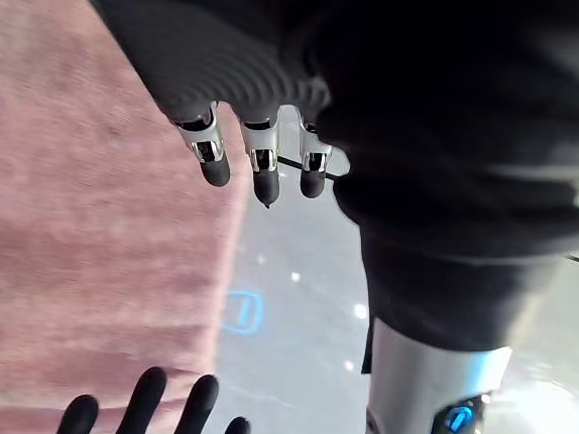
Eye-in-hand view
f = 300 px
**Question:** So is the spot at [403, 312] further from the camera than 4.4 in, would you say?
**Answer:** no

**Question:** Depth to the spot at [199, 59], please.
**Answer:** 7.7 cm

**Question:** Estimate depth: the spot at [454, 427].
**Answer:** 7.4 cm

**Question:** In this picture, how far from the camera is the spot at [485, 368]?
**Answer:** 6.6 cm

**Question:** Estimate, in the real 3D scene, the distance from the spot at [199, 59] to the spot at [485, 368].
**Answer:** 9.8 cm

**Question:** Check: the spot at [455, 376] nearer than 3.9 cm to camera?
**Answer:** no

